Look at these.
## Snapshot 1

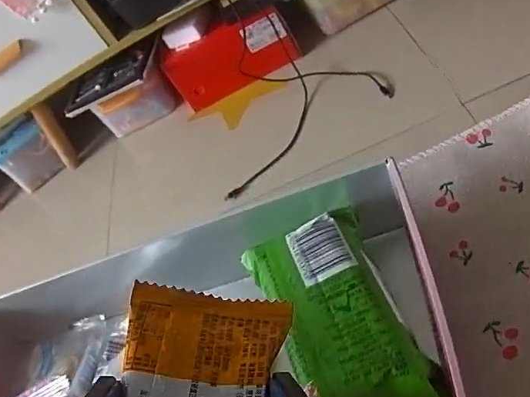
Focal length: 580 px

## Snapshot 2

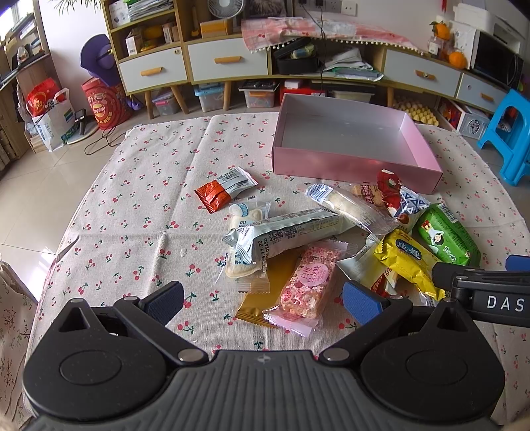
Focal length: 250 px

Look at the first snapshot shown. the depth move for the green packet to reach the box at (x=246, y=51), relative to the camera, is farther
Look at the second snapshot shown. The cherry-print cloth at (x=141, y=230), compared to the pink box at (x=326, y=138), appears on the left side in the image.
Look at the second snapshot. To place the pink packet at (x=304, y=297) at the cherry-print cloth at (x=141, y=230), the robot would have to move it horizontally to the left in the image.
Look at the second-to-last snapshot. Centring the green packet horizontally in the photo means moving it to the left.
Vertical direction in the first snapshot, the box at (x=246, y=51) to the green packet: down.
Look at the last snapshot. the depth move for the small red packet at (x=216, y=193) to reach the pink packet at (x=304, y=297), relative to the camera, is closer
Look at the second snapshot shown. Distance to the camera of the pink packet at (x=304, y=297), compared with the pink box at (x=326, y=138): closer.
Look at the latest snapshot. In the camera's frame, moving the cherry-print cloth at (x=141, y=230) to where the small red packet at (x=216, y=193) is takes 99 mm to the right, 48 mm up and 18 mm forward.
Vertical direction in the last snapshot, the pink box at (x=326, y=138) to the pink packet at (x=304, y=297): down.
